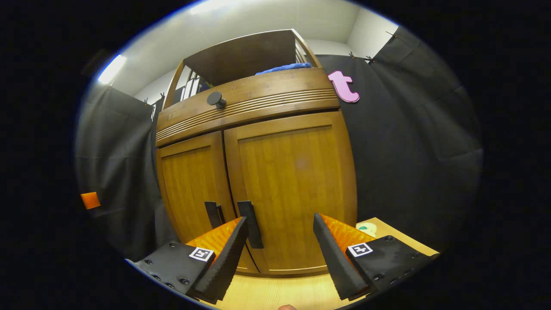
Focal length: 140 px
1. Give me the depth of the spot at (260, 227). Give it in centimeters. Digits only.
28.4
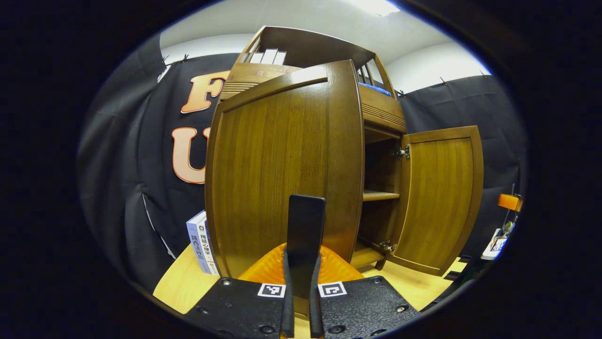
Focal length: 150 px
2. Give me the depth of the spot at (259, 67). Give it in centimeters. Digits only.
27.4
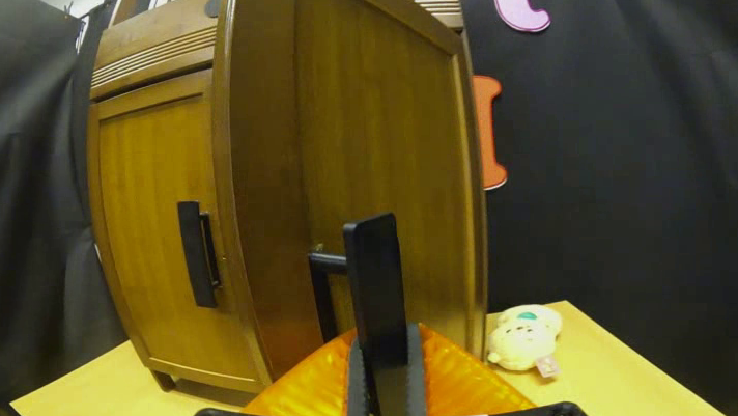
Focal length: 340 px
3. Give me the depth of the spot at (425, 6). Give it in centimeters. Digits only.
31.2
